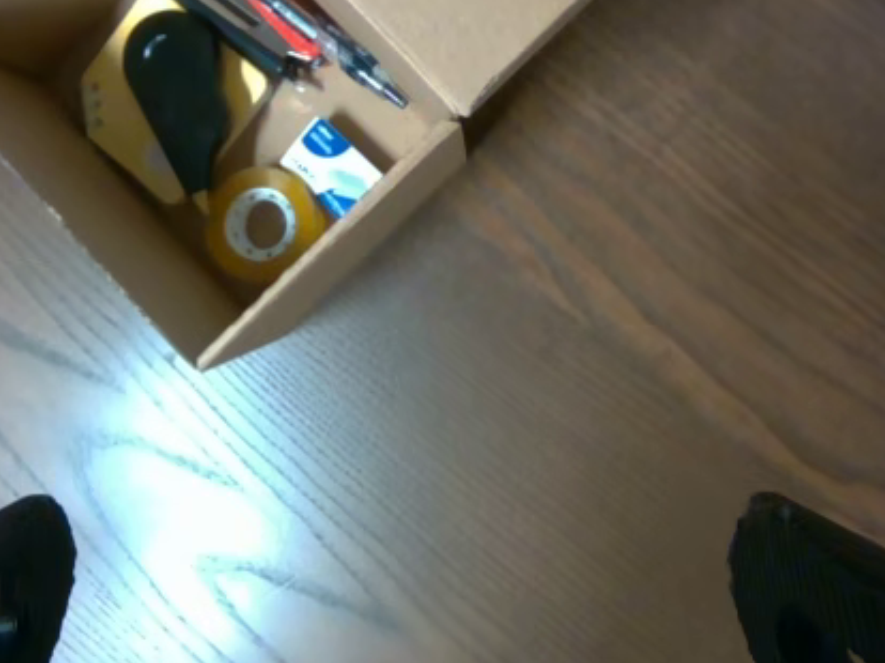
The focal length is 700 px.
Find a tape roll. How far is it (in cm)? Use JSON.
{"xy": [261, 189], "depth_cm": 33.1}
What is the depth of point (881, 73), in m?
0.311
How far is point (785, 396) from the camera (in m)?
0.325
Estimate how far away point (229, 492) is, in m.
0.367
